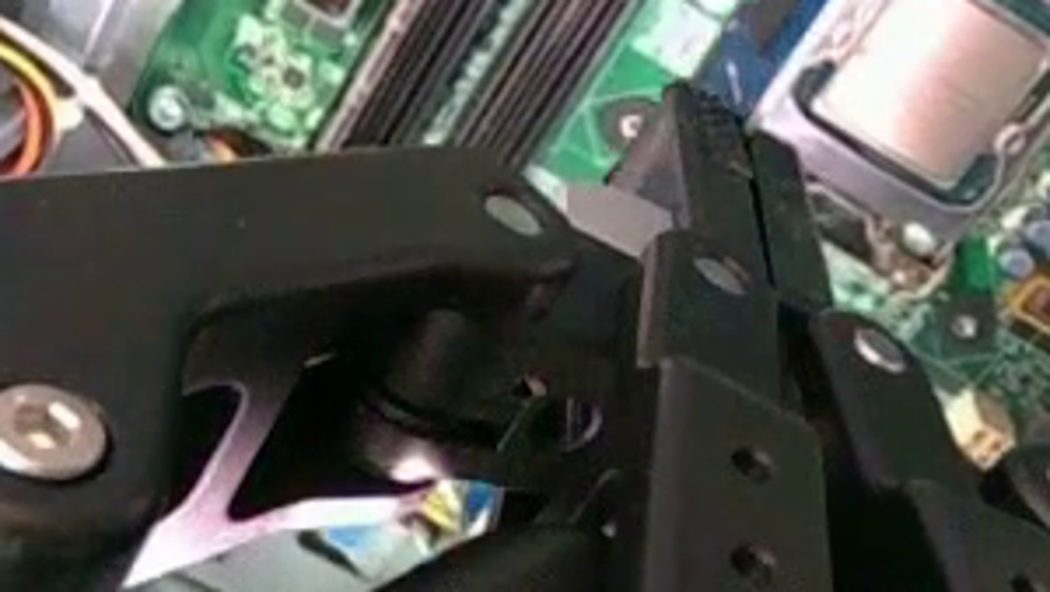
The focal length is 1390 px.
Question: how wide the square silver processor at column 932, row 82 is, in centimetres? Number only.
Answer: 3.0

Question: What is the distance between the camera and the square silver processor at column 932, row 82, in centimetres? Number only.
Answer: 23.7

